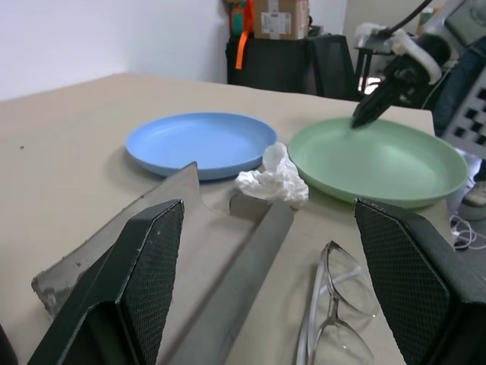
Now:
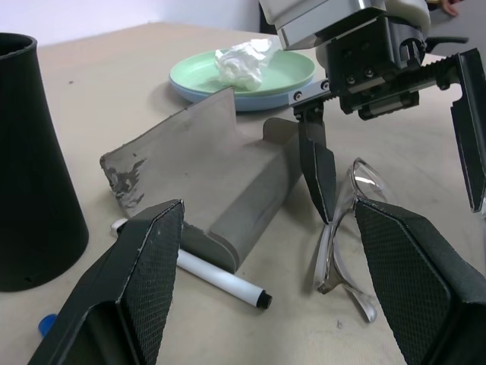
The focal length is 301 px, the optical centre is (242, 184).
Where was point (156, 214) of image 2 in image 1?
on the gripper
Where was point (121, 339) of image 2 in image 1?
on the gripper
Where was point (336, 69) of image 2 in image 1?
moved
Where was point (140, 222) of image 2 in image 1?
on the gripper
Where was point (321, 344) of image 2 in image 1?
out of view
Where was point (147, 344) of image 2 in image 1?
on the gripper
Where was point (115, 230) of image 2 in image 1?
hidden
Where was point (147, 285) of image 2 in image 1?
on the gripper
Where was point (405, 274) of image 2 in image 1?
on the gripper
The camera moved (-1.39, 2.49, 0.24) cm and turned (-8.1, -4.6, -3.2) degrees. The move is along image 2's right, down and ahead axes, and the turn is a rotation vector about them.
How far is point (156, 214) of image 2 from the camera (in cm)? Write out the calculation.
Match in image 1: it moves with the camera, so can't triangulate
Depth ≈ 8.3 cm
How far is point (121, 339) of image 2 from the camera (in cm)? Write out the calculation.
Match in image 1: it moves with the camera, so can't triangulate
Depth ≈ 6.0 cm
